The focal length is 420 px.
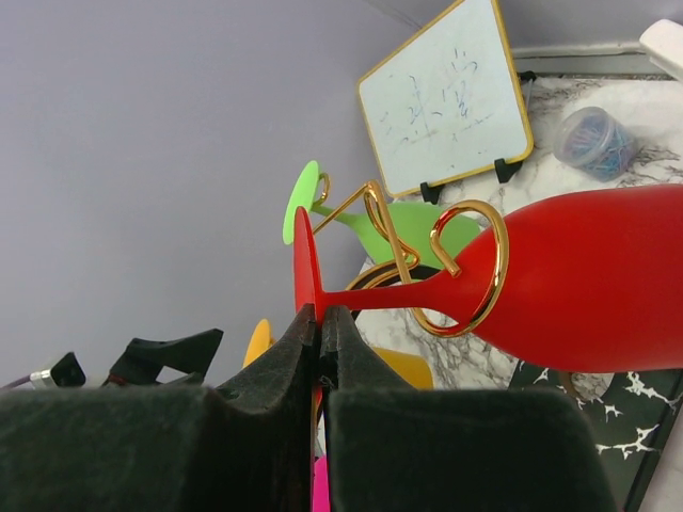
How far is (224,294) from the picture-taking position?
0.801m

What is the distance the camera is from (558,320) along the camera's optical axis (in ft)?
0.494

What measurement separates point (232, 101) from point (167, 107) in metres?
0.101

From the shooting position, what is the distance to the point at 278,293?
83.6 centimetres

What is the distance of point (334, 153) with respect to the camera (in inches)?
30.13

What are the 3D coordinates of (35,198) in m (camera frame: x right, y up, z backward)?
(-0.474, 0.091, -0.639)

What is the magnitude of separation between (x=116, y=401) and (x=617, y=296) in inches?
6.30

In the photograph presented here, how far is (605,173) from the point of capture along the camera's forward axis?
1.382ft

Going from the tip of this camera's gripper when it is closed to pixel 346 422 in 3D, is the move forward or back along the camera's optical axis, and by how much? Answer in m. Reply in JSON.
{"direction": "back", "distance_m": 0.116}

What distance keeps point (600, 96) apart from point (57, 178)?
75.2 centimetres

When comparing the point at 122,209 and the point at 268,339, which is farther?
the point at 122,209

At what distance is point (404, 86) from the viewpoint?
0.637 m

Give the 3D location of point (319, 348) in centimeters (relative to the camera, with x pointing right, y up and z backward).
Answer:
(-0.6, -2.3, -10.6)

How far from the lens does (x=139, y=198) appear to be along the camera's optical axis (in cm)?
69.0

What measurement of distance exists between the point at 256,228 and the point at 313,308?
65.8cm

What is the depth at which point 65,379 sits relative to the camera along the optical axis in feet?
1.459

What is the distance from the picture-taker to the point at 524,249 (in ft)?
0.517

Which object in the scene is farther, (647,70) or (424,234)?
(647,70)

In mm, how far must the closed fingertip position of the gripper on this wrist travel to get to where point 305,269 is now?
20

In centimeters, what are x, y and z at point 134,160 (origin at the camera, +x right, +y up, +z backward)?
(-33.3, 15.6, -66.6)

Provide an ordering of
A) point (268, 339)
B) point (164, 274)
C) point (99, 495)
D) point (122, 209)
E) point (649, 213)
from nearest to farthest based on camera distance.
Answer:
1. point (99, 495)
2. point (649, 213)
3. point (268, 339)
4. point (122, 209)
5. point (164, 274)

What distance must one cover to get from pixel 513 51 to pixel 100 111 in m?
0.618

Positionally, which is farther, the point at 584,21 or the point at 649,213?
the point at 584,21

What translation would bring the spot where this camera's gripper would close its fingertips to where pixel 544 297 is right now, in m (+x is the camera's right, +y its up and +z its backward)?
(0.079, 0.004, -0.002)

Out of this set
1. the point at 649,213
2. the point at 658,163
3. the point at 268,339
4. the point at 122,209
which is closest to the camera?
the point at 649,213

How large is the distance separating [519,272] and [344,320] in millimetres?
74

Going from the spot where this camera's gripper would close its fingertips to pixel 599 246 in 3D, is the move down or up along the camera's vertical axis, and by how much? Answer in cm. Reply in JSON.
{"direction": "up", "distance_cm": 2.2}
